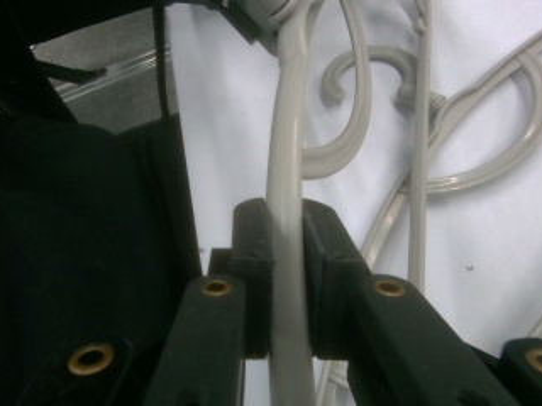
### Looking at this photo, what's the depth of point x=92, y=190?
about 30.0 cm

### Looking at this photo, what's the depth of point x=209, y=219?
about 23.6 cm

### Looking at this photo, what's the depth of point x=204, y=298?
about 6.6 cm

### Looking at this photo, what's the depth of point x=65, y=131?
about 33.1 cm

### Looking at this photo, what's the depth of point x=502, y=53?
about 24.5 cm

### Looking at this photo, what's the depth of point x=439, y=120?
about 22.8 cm

